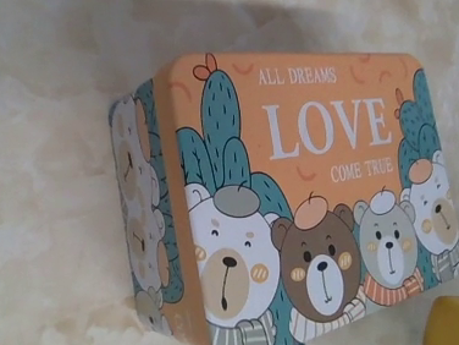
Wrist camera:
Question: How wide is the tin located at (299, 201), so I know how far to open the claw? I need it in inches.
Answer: About 5.1 inches

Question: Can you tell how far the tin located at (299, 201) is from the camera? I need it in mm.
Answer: About 217 millimetres

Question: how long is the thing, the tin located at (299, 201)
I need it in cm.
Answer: About 18.2 centimetres

